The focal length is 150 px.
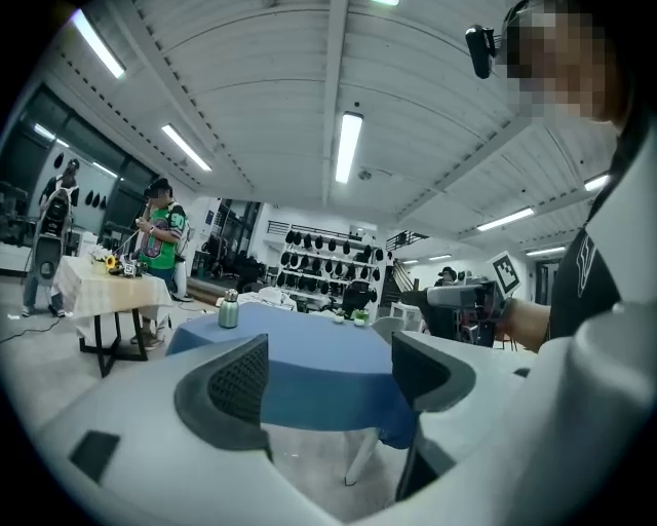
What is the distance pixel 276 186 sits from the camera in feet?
10.866

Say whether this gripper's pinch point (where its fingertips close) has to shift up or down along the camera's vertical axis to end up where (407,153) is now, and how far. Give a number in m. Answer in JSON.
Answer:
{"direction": "up", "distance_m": 1.538}

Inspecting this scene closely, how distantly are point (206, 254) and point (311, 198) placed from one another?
3746mm

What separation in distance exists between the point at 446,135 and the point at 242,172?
361.7 centimetres

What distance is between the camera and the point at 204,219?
13.159ft

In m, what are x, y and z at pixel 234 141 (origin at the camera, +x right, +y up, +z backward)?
(-1.565, 1.936, -1.899)

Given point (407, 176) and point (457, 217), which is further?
point (457, 217)

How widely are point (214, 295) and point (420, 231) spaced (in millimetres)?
5179

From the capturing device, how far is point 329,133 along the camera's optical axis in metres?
1.519

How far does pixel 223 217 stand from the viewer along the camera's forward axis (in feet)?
16.975

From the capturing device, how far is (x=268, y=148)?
2086 mm

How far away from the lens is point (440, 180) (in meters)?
2.067

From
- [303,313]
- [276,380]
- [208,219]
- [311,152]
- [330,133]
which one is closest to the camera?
[276,380]

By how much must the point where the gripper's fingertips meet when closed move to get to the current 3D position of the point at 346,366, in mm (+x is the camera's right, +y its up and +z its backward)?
(38, -265, -302)

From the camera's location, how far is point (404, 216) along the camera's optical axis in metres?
3.314

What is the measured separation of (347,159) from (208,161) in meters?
2.906

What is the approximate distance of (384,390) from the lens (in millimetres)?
370

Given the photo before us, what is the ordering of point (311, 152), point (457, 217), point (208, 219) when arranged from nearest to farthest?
point (311, 152) < point (457, 217) < point (208, 219)

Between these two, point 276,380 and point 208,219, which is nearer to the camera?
point 276,380

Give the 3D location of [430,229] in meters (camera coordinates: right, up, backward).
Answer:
(2.671, 0.831, -3.713)

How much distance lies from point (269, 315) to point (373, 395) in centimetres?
60.5

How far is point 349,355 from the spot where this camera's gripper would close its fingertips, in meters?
0.464

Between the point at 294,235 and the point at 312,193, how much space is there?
1.226 m

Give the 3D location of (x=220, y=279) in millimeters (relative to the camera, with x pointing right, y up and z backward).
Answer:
(-3359, -590, -4094)

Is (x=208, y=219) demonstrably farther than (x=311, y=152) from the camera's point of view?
Yes

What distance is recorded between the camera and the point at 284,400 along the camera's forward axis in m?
0.347

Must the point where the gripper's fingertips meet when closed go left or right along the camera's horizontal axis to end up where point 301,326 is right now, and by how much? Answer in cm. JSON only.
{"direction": "left", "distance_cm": 15.3}
